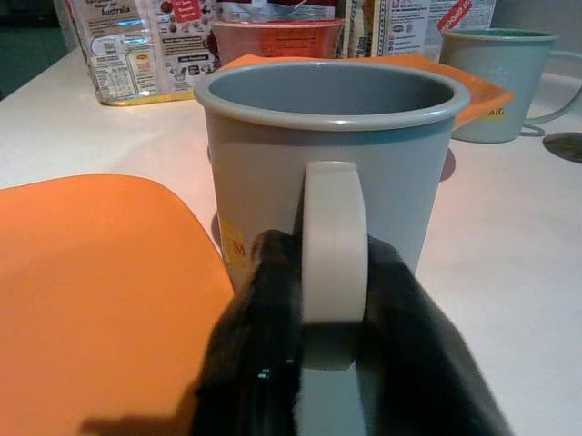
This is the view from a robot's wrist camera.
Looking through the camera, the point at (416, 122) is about 91 mm away.
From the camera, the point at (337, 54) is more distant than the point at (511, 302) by 246 mm.
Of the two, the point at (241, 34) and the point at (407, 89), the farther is the point at (241, 34).
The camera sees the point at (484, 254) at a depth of 175 mm.
